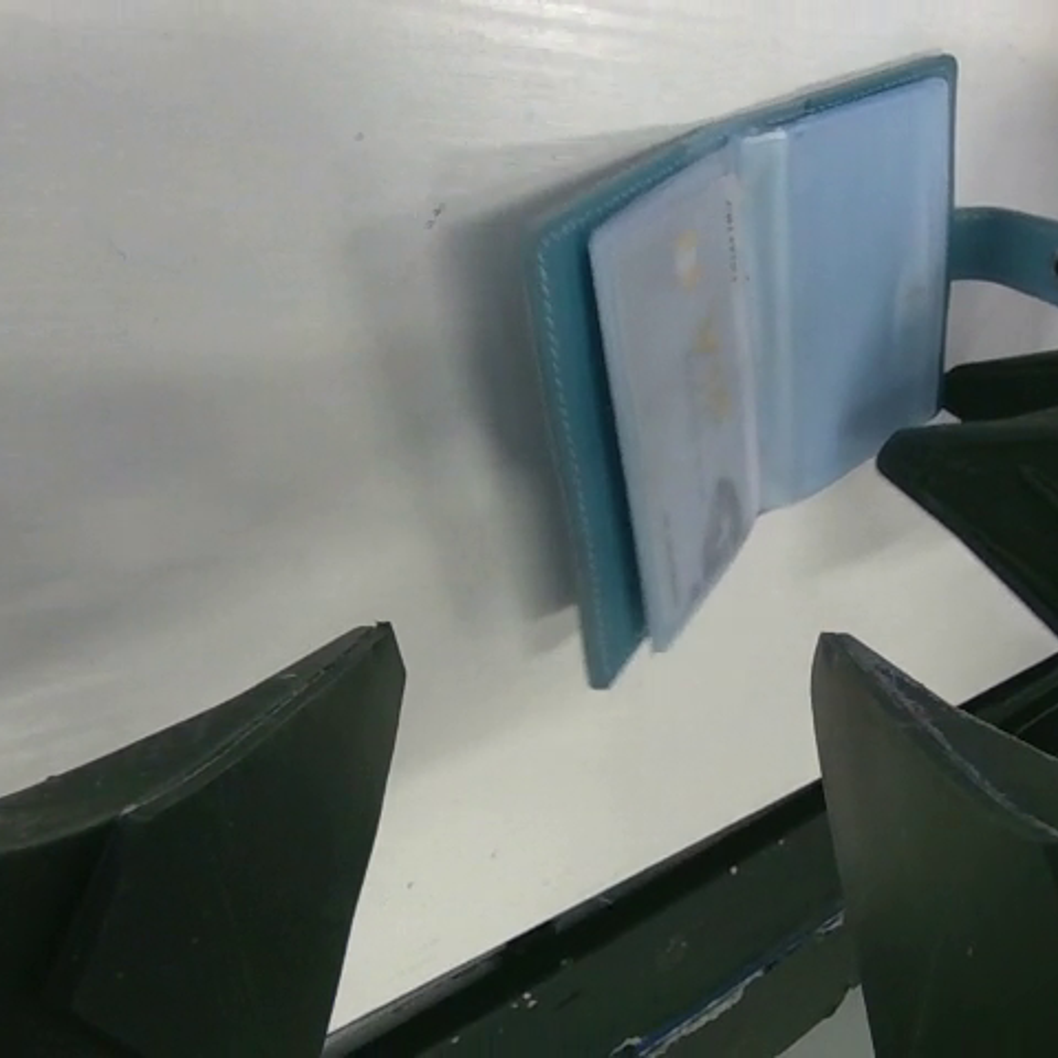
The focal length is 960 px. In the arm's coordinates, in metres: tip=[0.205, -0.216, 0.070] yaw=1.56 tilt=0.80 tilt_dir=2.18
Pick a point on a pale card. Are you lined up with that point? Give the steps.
Pale card: pixel (686, 386)
Going straight down, the gripper lands at: (414, 513)
Offset right in the picture: about 0.060 m
Offset up in the picture: about 0.018 m
Picture right, in the arm's axes = (cos(yaw), sin(yaw)) = (cos(1.56), sin(1.56)) = (0.011, 1.000)
Picture up, in the arm's axes = (-sin(yaw), cos(yaw)) = (-1.000, 0.011)
Move = offset right * picture right + offset up * picture up = 0.060 * (0.011, 1.000) + 0.018 * (-1.000, 0.011) = (-0.017, 0.060) m
Target = tip + move = (0.205, -0.216) + (-0.017, 0.060) = (0.188, -0.156) m
Length of the move = sqrt((-0.017)^2 + 0.060^2) = 0.062 m
Lined up (within 0.02 m)? 0.062 >= 0.02, so no
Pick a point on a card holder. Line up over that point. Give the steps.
Card holder: pixel (770, 309)
Going straight down, the gripper lands at: (414, 513)
Offset right in the picture: about 0.094 m
Offset up in the picture: about 0.029 m
Picture right, in the arm's axes = (cos(yaw), sin(yaw)) = (cos(1.56), sin(1.56)) = (0.011, 1.000)
Picture up, in the arm's axes = (-sin(yaw), cos(yaw)) = (-1.000, 0.011)
Move = offset right * picture right + offset up * picture up = 0.094 * (0.011, 1.000) + 0.029 * (-1.000, 0.011) = (-0.028, 0.094) m
Target = tip + move = (0.205, -0.216) + (-0.028, 0.094) = (0.177, -0.122) m
Length of the move = sqrt((-0.028)^2 + 0.094^2) = 0.098 m
Lined up to begin with (within 0.02 m)? 0.098 >= 0.02, so no
